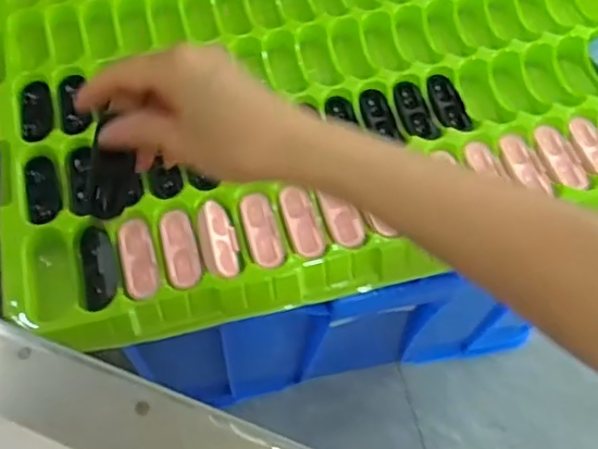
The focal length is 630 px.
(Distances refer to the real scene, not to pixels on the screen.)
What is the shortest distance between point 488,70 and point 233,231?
27.1 centimetres

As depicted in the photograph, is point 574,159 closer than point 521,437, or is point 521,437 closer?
point 574,159

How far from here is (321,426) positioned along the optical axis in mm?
805

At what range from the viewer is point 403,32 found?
0.591 m

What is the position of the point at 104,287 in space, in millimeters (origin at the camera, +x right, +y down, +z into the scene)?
(-137, 44, 447)

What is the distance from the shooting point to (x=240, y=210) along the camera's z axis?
0.490 m

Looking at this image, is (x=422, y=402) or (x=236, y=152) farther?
(x=422, y=402)

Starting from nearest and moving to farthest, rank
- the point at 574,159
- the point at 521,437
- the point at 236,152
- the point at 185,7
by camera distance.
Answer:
the point at 236,152, the point at 574,159, the point at 185,7, the point at 521,437

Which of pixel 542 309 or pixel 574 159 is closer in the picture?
pixel 542 309

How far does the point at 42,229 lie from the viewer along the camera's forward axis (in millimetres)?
460

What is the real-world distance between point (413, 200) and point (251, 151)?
78mm

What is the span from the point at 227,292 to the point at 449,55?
295mm

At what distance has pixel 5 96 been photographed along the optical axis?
0.504 meters

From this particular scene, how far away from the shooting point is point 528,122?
0.520 metres

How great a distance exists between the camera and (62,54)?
565 millimetres

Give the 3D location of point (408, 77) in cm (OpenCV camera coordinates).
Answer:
(9.5, -12.9, 54.7)

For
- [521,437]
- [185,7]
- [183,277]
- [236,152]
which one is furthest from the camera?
[521,437]

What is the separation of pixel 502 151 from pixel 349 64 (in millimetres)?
158

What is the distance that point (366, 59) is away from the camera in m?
0.582

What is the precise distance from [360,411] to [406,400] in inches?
2.24

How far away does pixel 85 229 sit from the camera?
475 millimetres

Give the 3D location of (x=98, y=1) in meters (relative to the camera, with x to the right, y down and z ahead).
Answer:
(-0.189, -0.209, 0.567)

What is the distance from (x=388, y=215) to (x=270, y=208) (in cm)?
19.9
